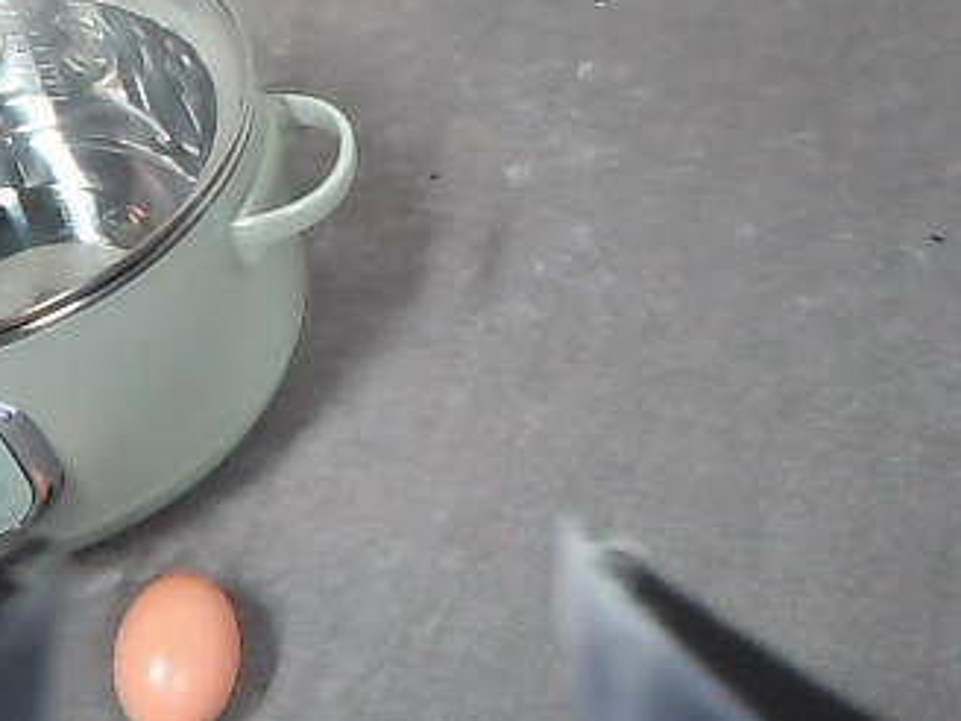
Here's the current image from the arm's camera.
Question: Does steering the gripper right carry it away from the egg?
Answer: Yep

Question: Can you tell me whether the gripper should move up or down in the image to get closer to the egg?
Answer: down

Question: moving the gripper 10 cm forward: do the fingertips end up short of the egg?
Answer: Yep

